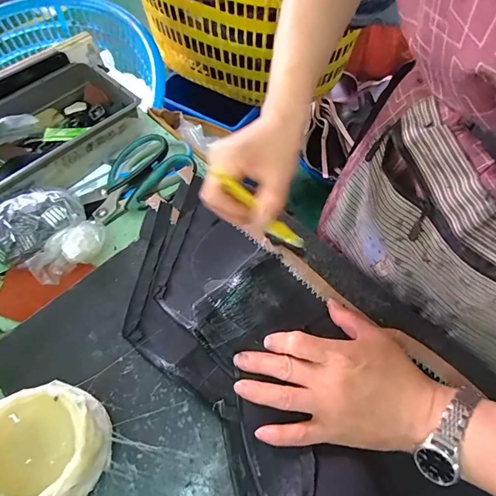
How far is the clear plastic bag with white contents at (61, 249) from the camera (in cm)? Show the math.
Opposite edges: (32, 275), (104, 226)
Real size ≈ 8.8 cm
Apparent size = √((104 − 32)² + (275 − 226)²) = 87 px
Focal length ≈ 360 px
Distance from the camera = focal length × real size / apparent size = 360 × 8.8 / 87 = 36.4 cm
